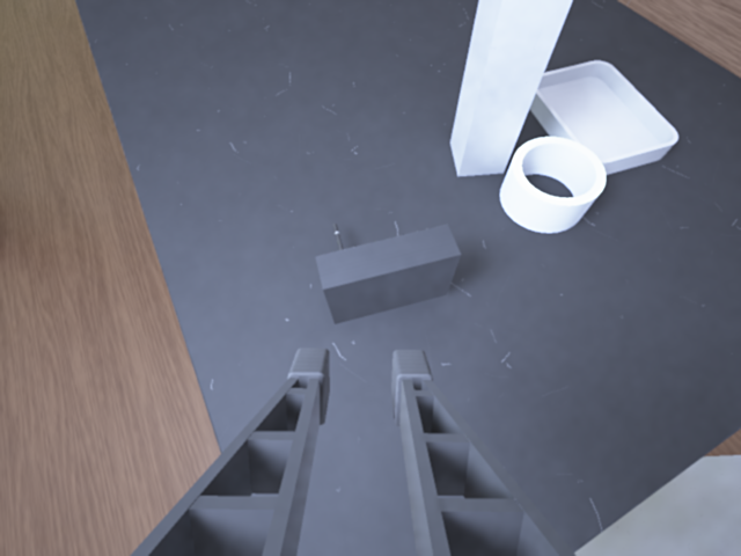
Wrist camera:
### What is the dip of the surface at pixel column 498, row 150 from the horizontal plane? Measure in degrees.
90

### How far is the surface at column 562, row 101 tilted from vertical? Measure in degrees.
90

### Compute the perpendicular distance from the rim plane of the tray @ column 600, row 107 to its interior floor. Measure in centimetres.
2

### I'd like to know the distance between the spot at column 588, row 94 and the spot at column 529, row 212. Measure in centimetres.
24

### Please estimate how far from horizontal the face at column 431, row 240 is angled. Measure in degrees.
0

